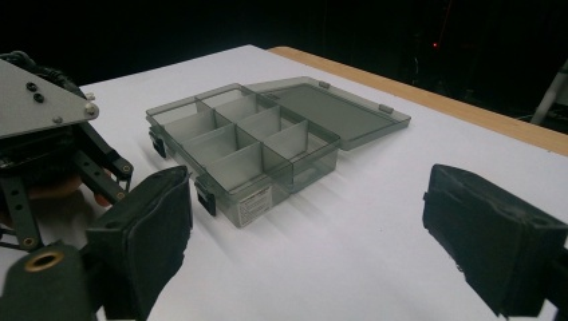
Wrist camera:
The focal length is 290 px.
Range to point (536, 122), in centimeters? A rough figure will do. 134
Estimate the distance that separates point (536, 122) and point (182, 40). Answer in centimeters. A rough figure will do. 157
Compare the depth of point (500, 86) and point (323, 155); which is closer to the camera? point (323, 155)
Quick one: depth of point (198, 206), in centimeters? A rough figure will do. 27
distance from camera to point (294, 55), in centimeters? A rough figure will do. 68
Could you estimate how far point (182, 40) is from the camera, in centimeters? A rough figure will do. 88
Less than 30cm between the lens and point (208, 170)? yes
